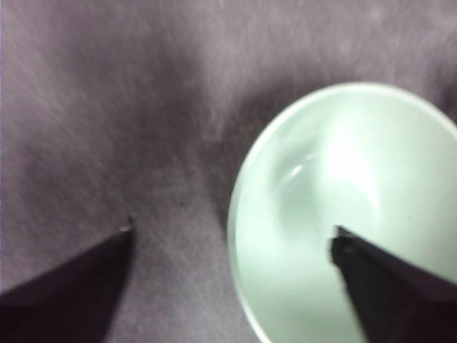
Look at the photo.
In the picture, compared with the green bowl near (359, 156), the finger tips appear lower.
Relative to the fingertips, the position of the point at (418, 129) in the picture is higher.
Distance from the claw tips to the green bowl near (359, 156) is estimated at 109 mm.
